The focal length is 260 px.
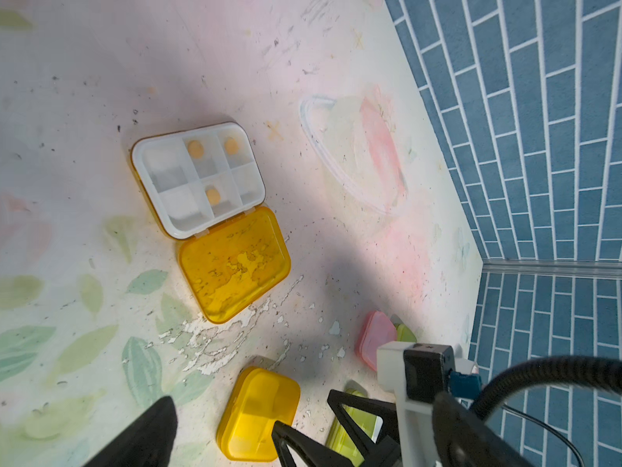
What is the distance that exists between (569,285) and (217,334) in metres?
0.99

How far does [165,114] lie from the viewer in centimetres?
20.1

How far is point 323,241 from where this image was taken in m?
0.32

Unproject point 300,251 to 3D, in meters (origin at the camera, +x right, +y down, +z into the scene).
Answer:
(-0.012, 0.021, 0.295)

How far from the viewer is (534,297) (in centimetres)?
79.7

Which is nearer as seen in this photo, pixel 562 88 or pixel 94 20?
pixel 94 20

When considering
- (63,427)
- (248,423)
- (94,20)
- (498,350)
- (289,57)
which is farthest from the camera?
(498,350)

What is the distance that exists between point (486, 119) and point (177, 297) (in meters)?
0.64

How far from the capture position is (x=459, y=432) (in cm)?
7.3

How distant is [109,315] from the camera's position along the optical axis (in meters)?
0.17

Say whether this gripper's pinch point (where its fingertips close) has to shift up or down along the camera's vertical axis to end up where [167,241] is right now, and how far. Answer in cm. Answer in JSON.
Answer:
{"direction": "up", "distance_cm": 5.0}

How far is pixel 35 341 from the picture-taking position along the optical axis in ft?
0.47

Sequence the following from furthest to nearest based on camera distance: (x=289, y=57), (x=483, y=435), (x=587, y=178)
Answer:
(x=587, y=178)
(x=289, y=57)
(x=483, y=435)

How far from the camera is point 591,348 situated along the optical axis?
0.67 m

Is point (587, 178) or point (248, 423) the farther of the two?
point (587, 178)

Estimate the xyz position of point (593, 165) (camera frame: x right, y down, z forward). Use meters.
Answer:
(0.565, -0.126, 0.549)

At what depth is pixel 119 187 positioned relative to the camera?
178 millimetres

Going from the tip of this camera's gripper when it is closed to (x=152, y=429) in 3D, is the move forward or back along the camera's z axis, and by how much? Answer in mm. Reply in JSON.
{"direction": "back", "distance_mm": 19}

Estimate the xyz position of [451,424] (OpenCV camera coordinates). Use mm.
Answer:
(43, 54, 77)

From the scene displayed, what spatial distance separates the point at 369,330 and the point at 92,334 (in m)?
0.31

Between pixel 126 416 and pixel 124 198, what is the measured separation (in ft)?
0.47

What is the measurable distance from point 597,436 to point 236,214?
91.3 centimetres

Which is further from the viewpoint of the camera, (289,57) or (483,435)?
(289,57)

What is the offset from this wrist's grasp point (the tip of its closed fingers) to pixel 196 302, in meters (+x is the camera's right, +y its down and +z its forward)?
(-0.091, -0.004, 0.114)

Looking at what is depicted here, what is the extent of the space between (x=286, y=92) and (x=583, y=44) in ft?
1.55

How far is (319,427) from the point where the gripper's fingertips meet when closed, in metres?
0.28

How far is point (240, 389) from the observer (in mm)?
225
